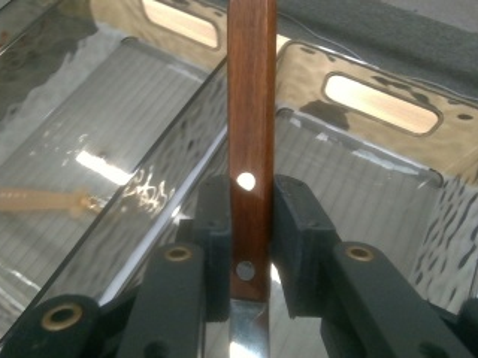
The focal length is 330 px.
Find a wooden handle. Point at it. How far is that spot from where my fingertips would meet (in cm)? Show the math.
Where the fingertips would meet: at (247, 198), depth ≈ 11.2 cm
Wooden handle: at (260, 45), depth ≈ 8.6 cm
Ahead = object depth − fingertip depth = 8.6 − 11.2 = -2.6 cm
Right of the fingertips ≈ 0.1 cm
Down from the fingertips ≈ -4.2 cm
Distance = √(ahead² + right² + down²) = √((-2.6)² + 0.1² + (-4.2)²) = 4.9 cm
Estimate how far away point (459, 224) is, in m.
0.20
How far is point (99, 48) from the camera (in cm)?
32.8
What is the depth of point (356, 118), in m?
0.26
